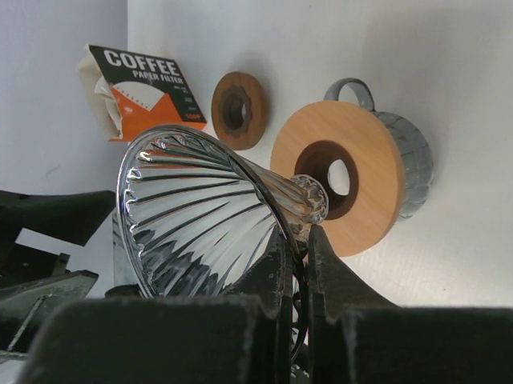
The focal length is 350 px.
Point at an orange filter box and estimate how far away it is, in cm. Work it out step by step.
Position in the image: (139, 94)
Edges: (87, 97), (185, 79)
Size in pixels = √((185 − 87)² + (97 − 79)²) = 100 px
True size ≈ 13.8 cm
Distance from the camera = focal length × true size ÷ size in pixels = 350 × 13.8 ÷ 100 = 48.3 cm
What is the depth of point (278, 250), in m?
0.109
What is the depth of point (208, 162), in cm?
15.4
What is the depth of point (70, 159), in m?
0.708
